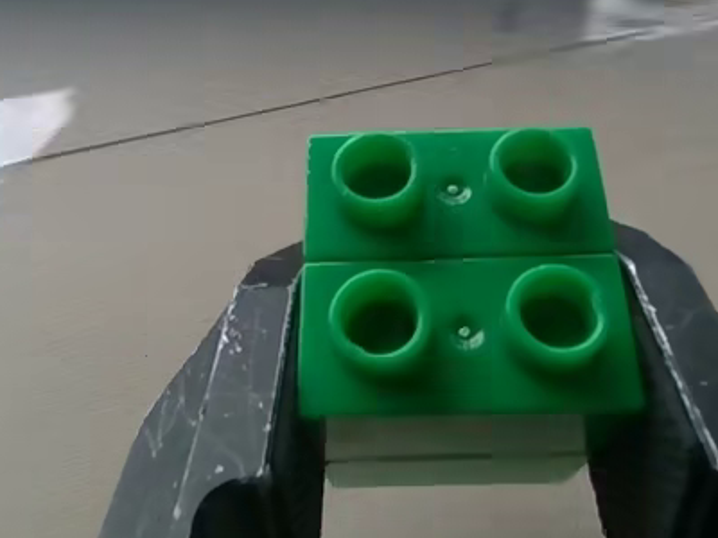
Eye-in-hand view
1. Can you estimate how far pixel (604,291) is from the green brick at (460,284) (cm)?
1.5 cm
2. Which sits closer to the camera, the green brick at (460,284) or pixel (196,85), in this frame?
the green brick at (460,284)
3. How far does pixel (336,165) lie from the point of view of this shot (cm)?
7.6 cm
